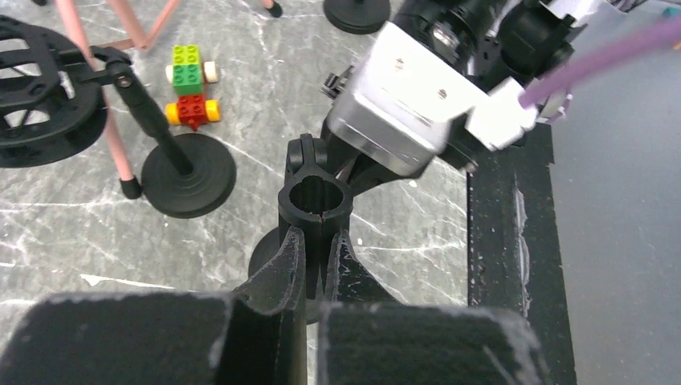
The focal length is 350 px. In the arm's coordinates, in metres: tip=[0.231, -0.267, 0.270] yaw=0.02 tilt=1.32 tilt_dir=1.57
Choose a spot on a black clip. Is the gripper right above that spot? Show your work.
Black clip: at (315, 200)
Spot straight below the gripper: (325, 235)
Error right in the picture: about -0.005 m
Error up in the picture: about 0.015 m
Picture right, in the arm's axes = (cos(yaw), sin(yaw)) = (cos(0.02), sin(0.02)) = (1.000, 0.020)
Picture up, in the arm's axes = (-sin(yaw), cos(yaw)) = (-0.020, 1.000)
Move = error right * picture right + error up * picture up = -0.005 * (1.000, 0.020) + 0.015 * (-0.020, 1.000) = (-0.005, 0.015) m
New position = tip + move = (0.231, -0.267) + (-0.005, 0.015) = (0.226, -0.252) m
Distance to move = sqrt((-0.005)^2 + 0.015^2) = 0.016 m
Lined up (within 0.02 m)? 0.016 < 0.02, so yes
